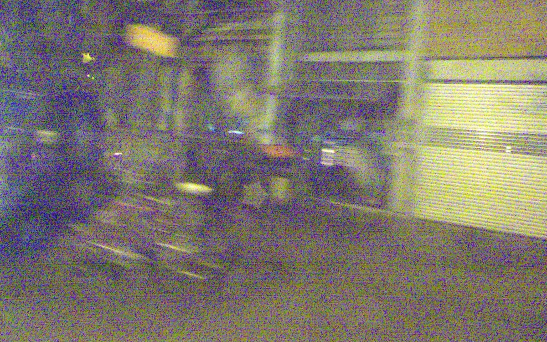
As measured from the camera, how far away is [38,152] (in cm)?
508

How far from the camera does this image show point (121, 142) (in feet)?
50.2

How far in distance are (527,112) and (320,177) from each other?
5.02 meters

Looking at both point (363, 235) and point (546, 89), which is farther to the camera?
point (546, 89)

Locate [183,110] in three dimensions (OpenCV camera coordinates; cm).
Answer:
(-290, -189, 1428)

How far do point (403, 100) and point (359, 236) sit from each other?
4.35 meters

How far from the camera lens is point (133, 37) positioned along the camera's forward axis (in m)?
6.19

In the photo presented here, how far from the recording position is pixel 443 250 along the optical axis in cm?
790

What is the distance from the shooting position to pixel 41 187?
519 cm

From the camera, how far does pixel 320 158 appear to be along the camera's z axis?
15.2 metres

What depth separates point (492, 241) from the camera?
922 cm

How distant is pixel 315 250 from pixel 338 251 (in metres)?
0.37

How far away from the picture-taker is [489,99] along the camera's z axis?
10457mm

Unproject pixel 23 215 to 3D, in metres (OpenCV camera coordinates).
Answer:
(-2.75, 0.48, 4.79)

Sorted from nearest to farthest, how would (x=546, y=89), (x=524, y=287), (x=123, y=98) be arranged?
(x=524, y=287) → (x=546, y=89) → (x=123, y=98)

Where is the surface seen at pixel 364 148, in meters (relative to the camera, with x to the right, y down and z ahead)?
(2.37, -0.57, 11.88)

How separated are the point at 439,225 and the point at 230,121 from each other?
10.4 m

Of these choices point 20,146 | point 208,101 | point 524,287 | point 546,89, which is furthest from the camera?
point 208,101

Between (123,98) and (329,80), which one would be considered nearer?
(329,80)

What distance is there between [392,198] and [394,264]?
22.4ft

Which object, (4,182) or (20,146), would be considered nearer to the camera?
(4,182)

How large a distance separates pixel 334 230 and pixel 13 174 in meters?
5.71

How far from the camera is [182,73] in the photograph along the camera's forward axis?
14341mm
